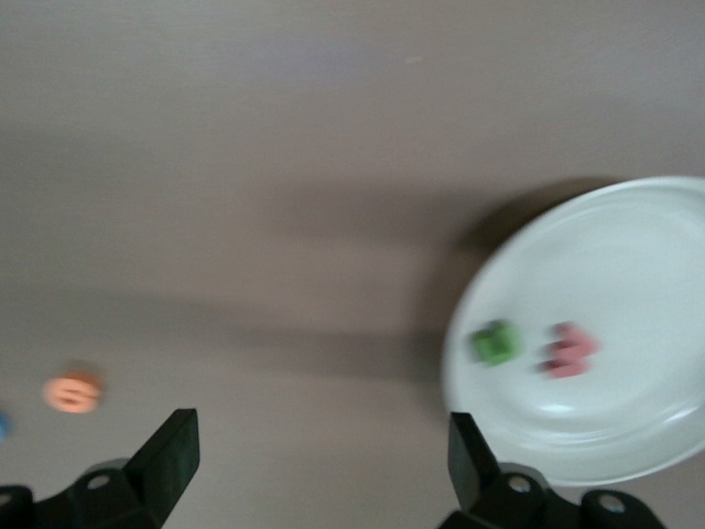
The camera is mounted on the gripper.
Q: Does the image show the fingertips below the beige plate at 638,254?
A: yes
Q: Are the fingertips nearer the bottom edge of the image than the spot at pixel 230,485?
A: no
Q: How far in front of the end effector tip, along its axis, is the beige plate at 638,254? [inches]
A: approximately 3.3 inches
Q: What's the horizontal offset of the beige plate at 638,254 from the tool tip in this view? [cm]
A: right by 17.4 centimeters
